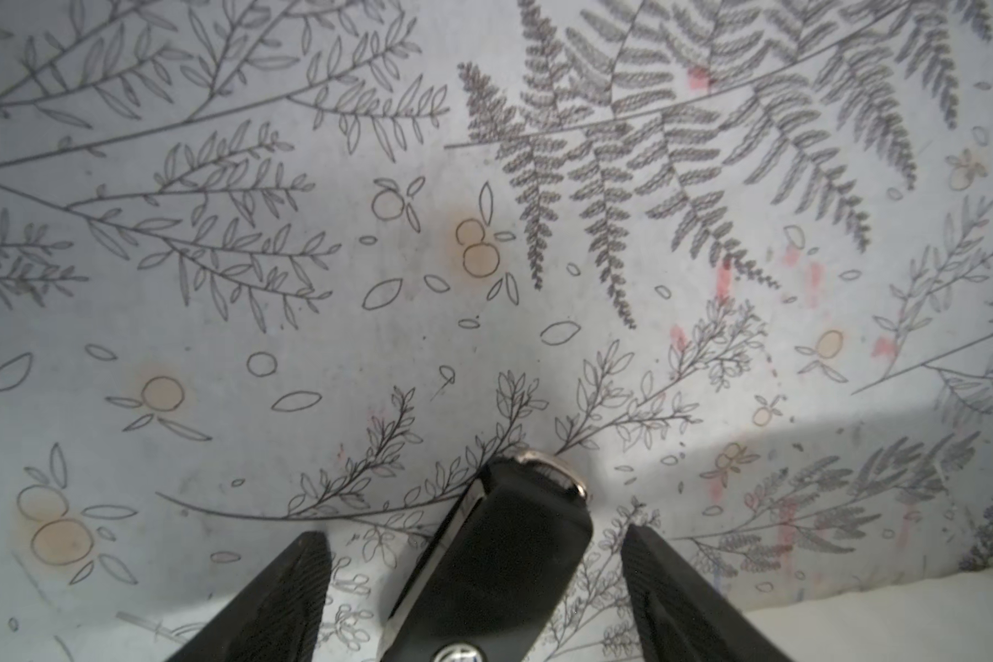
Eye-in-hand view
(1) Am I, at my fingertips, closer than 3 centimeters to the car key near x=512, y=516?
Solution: Yes.
